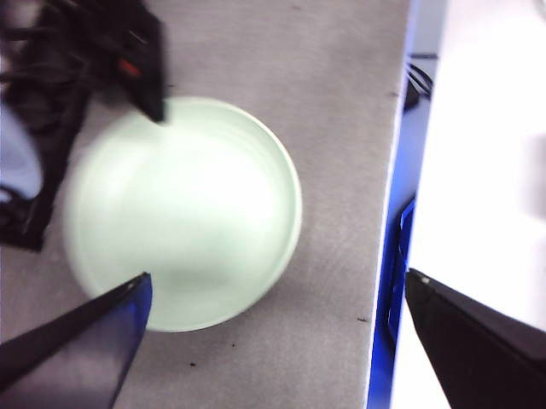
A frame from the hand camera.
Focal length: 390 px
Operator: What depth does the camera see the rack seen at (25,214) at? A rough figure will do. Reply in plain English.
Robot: The rack seen at (25,214) is at a depth of 42 centimetres.
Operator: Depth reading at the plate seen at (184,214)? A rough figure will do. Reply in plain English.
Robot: In camera coordinates, the plate seen at (184,214) has a depth of 35 centimetres.
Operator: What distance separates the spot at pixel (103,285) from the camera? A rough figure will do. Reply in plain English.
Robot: From the viewpoint of this photo, the spot at pixel (103,285) is 32 centimetres away.
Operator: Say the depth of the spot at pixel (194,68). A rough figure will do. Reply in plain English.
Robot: The range from the camera to the spot at pixel (194,68) is 44 centimetres.
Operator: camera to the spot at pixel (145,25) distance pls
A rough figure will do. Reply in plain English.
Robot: The estimated depth of the spot at pixel (145,25) from the camera is 30 centimetres.
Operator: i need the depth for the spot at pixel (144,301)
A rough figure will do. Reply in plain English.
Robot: The depth of the spot at pixel (144,301) is 12 centimetres.
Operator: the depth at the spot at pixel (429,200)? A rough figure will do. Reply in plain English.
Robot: The camera sees the spot at pixel (429,200) at a depth of 35 centimetres.
